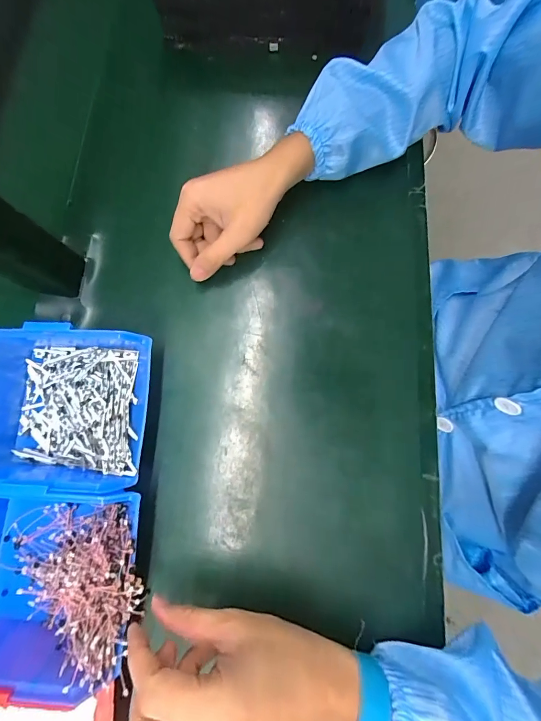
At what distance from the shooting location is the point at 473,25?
0.843ft

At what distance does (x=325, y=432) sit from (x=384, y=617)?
14.8cm

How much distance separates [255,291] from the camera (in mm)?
348

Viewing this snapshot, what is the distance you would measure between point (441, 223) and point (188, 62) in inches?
39.12

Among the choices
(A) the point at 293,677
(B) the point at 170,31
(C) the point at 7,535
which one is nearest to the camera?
(A) the point at 293,677

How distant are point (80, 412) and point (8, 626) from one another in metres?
0.169

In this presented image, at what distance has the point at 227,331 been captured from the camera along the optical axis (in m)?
0.347

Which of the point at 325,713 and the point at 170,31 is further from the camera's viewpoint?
the point at 170,31

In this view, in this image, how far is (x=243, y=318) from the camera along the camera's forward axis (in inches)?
13.68

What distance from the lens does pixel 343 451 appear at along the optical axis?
33.7 centimetres

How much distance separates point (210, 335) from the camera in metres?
0.348

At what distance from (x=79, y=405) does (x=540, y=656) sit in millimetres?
961

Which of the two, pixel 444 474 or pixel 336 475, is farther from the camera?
pixel 444 474

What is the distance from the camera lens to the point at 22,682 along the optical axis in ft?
0.863

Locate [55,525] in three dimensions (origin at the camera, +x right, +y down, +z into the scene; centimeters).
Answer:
(-18.7, 13.7, 32.0)

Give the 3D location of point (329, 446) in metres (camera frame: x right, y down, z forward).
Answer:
(0.051, 0.072, 0.338)

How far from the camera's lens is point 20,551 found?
31.4 centimetres

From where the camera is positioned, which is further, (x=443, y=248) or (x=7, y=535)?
(x=443, y=248)

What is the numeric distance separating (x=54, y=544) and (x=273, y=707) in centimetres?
20.7

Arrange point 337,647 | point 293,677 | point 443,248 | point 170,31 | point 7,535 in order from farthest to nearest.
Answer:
point 443,248
point 170,31
point 7,535
point 337,647
point 293,677

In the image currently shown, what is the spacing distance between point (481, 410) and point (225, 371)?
9.59 inches

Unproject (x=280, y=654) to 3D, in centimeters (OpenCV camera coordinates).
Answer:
(0.4, 17.9, 25.4)

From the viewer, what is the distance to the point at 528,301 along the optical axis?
31.4 cm
